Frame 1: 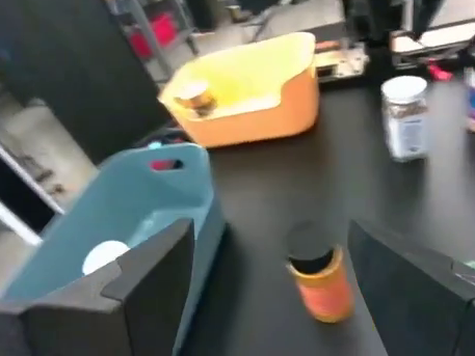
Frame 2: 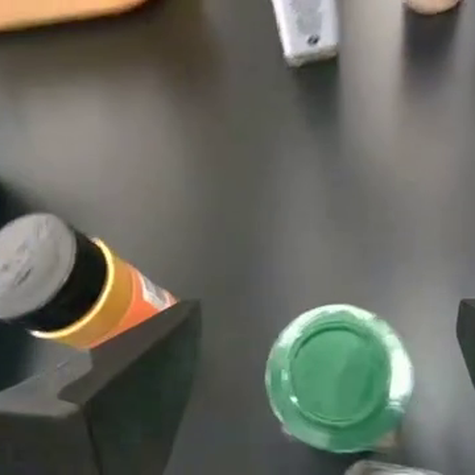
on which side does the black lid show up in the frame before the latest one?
right

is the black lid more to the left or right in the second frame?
left

